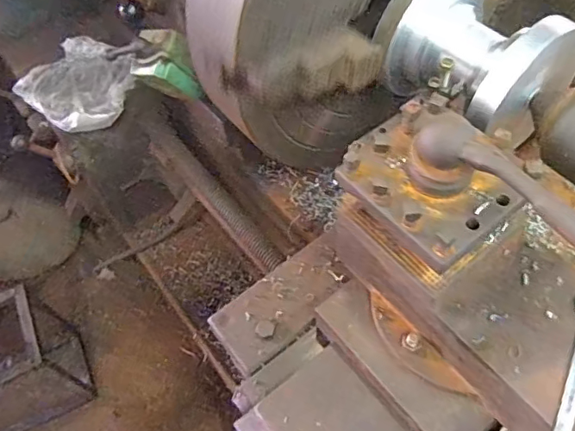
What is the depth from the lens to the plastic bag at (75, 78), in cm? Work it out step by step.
Edge pixels: (13, 85), (134, 85)
Physical size across the line of sight ≈ 24.2 cm
Size in the image = 134 − 13 = 121 px
Focal length ≈ 540 px
Depth = focal length × physical size ÷ size in the image = 540 × 24.2 ÷ 121 = 108.0 cm
